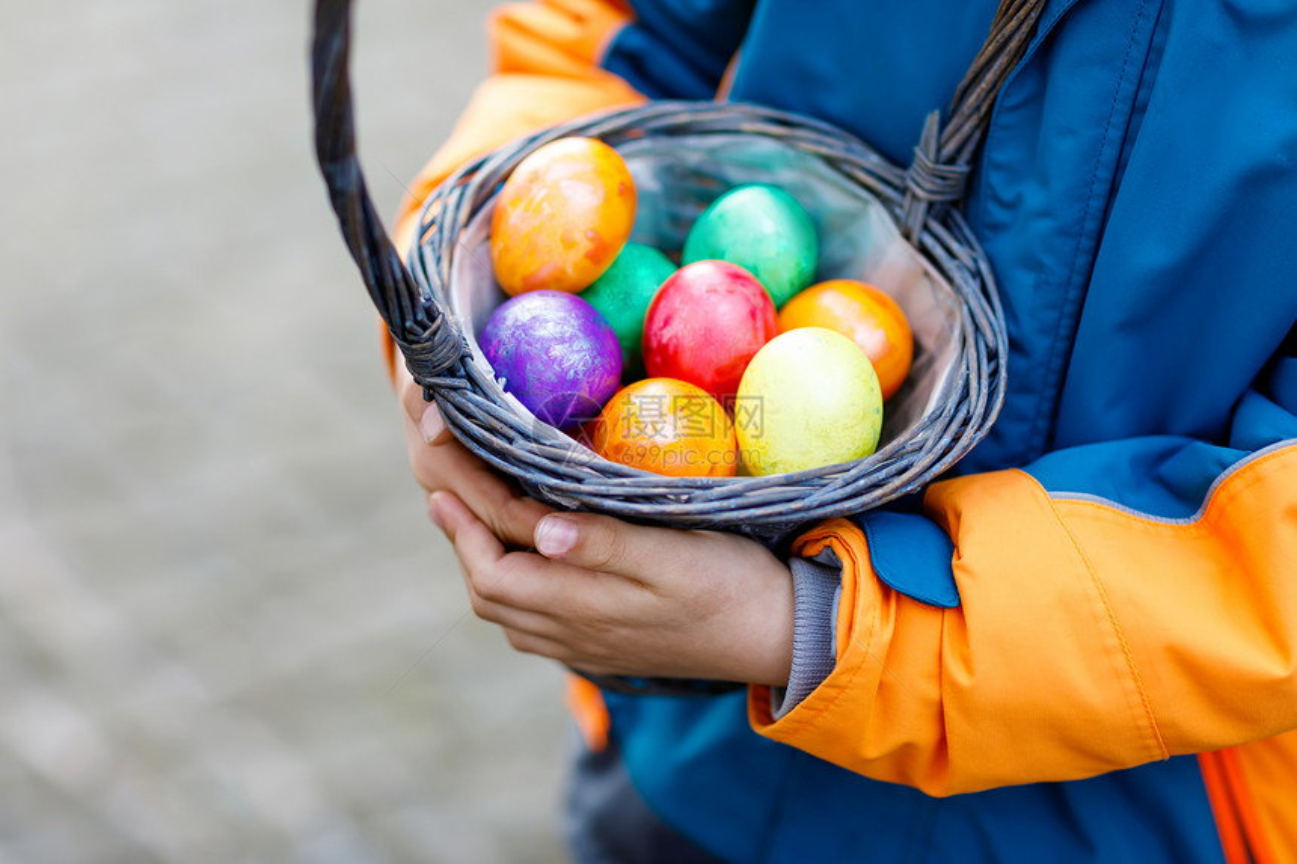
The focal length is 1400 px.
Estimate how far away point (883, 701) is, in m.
0.422
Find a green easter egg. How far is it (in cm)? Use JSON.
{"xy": [629, 297], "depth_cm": 50.7}
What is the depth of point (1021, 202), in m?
0.450
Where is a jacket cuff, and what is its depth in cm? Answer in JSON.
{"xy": [810, 629], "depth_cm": 43.2}
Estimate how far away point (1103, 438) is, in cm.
44.7
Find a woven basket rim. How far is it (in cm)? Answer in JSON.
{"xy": [711, 495], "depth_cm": 40.8}
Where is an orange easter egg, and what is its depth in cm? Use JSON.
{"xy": [561, 217], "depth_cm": 47.3}
